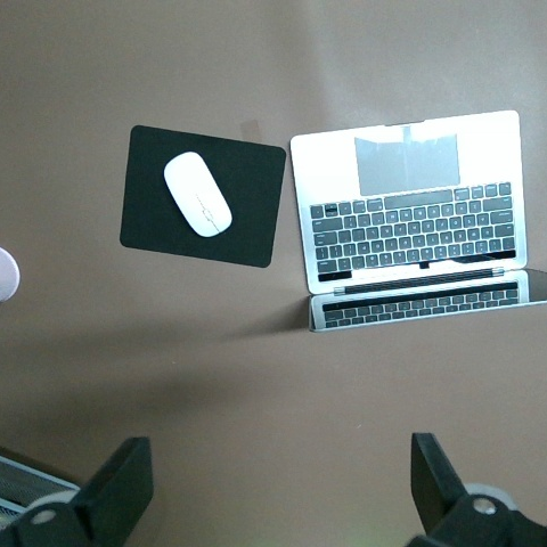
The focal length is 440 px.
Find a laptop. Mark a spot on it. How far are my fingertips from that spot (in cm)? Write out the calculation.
Where the fingertips would meet: pixel (283, 445), depth ≈ 16.4 cm
Laptop: pixel (413, 211), depth ≈ 59.1 cm
Forward = object depth − fingertip depth = 59.1 − 16.4 = 42.7 cm
Right of the fingertips ≈ 14.7 cm
Down from the fingertips ≈ -15.2 cm
Straight-line distance = √(forward² + right² + down²) = √(42.7² + 14.7² + (-15.2)²) = 47.6 cm
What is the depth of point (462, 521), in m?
0.099
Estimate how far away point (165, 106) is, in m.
0.576
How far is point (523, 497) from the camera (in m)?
0.657
